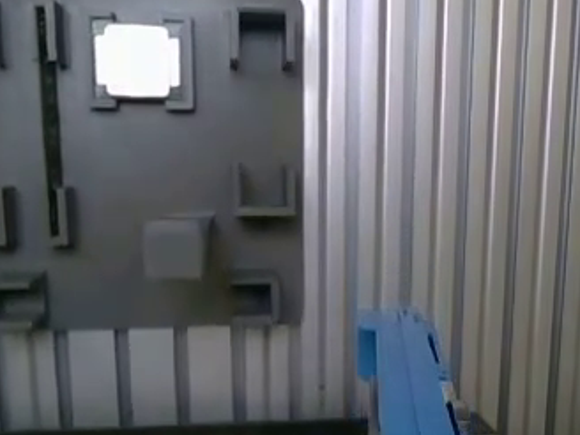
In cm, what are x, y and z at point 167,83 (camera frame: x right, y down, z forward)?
(-7.5, -8.2, 45.7)

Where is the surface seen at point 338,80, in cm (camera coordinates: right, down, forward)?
(3.4, -9.1, 48.6)

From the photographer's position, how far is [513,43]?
1.633ft

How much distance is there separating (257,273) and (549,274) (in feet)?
0.720

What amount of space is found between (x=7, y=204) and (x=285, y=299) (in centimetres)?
18.6

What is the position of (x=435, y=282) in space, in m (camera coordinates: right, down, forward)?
(0.106, 0.047, 0.502)

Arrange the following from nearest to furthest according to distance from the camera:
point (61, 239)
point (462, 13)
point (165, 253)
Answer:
point (165, 253) → point (61, 239) → point (462, 13)

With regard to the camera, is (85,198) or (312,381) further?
(312,381)

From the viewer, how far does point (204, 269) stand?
13.44 inches

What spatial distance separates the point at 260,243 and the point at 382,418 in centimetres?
32.1

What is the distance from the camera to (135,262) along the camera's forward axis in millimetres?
470

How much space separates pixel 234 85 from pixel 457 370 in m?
0.256

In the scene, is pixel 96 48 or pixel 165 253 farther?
pixel 96 48

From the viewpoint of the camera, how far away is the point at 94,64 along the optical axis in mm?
455

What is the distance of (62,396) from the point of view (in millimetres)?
475

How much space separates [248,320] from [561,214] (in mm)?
247

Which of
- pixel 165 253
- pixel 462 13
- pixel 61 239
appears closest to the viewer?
pixel 165 253

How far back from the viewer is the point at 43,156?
1.500 feet

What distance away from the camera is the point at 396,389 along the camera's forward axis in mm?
181

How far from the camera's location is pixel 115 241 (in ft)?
1.533

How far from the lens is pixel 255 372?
0.491 metres

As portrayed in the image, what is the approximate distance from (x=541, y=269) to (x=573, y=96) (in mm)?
129

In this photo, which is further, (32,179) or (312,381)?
(312,381)
